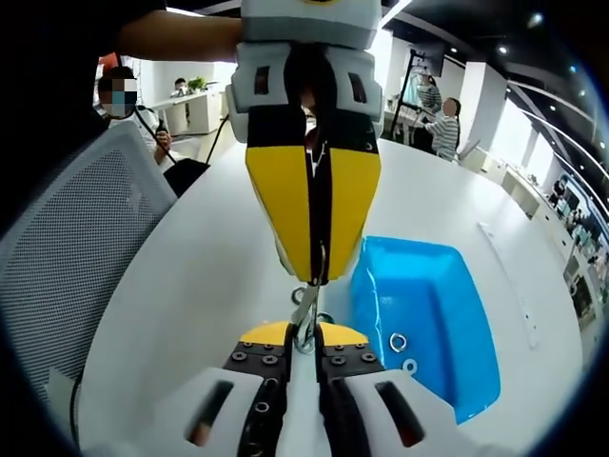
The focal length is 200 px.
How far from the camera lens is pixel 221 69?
2852 millimetres

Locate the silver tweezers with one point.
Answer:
(308, 307)

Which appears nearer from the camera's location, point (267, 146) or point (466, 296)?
point (267, 146)

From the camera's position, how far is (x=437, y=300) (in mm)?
180

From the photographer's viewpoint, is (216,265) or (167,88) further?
(167,88)

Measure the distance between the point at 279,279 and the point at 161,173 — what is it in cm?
24.1

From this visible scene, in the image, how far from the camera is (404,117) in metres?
1.633

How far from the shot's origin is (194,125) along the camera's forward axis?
2.668m

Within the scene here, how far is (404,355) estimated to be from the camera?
5.45 inches

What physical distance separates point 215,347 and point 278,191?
14.2cm

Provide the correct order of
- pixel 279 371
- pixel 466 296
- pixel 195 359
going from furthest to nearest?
pixel 466 296
pixel 195 359
pixel 279 371

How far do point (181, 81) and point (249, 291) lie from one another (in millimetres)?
4264

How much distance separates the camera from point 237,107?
0.068 metres

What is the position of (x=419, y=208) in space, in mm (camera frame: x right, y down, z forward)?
(203, -43, 320)

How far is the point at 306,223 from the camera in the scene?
0.209ft

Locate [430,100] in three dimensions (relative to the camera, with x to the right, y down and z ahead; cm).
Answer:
(125.3, -133.2, 140.6)

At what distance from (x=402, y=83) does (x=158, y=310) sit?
2134 millimetres

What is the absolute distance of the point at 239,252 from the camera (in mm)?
208
